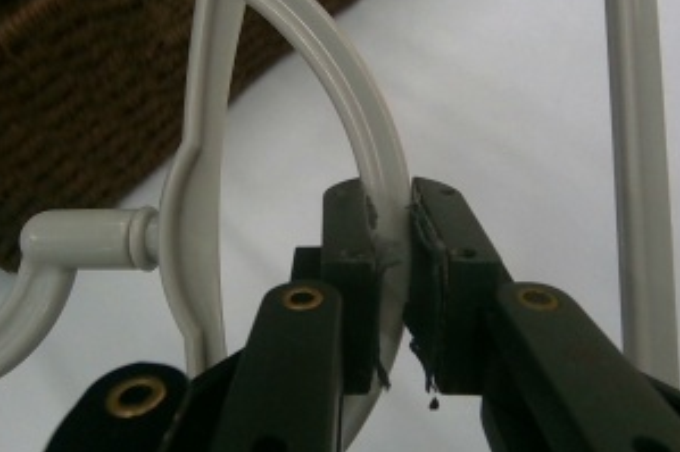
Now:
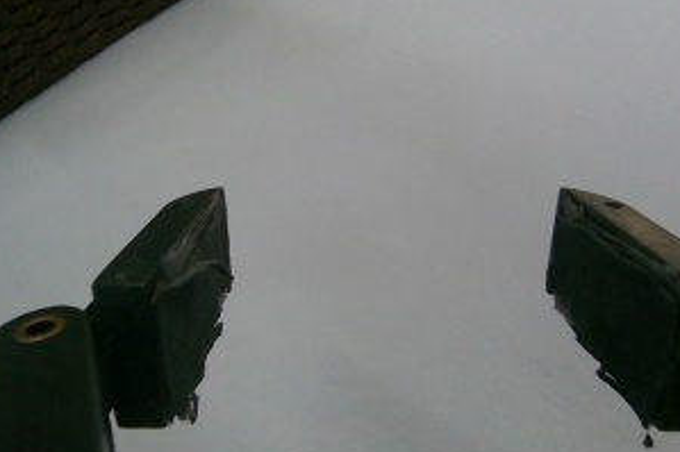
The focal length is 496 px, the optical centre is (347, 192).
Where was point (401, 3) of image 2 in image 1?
[602, 56]
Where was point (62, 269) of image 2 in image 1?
hidden
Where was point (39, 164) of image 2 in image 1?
hidden
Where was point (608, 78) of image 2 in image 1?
out of view
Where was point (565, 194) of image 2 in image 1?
on the gripper
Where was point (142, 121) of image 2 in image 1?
[300, 205]
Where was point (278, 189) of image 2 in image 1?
hidden
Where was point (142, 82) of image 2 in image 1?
[294, 148]
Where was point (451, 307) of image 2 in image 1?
out of view
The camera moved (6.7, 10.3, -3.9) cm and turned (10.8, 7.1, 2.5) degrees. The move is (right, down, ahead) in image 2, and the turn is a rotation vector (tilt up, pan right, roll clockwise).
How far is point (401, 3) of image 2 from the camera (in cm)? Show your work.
Same point in image 1: (602, 56)
Lens distortion: small
With the camera's turn undone = (602, 56) rotated by (-10.8, -7.1, -2.5) degrees = (518, 148)
Parallax in y = 148 - 3 = 145 px
Pixels from centre = 148 - 192 = -44 px
Depth = (focal length * move down - pixels from centre * move ahead) / parallax = (496 * 10.3 - (-44) * (-3.9)) / 145 = (5108.8 - 171.6) / 145 = 4937.2 / 145 = 34.0 cm
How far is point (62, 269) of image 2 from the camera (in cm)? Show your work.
Same point in image 1: hidden, so can't triangulate
Depth by eye ≈ 24.3 cm
